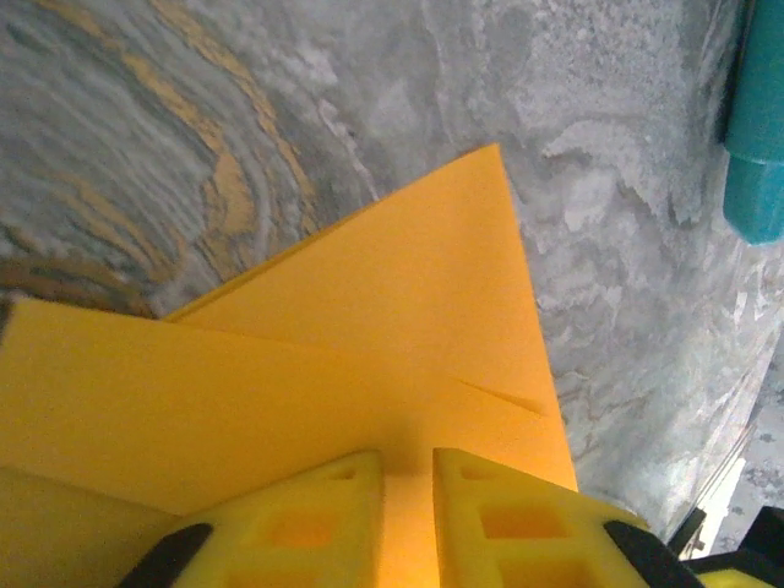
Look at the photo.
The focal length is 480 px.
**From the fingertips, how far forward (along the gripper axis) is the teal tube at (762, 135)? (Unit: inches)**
3.8 in or so.

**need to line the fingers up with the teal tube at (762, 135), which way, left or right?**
Should be right.

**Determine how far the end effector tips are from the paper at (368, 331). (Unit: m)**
Around 0.033 m to the paper at (368, 331).

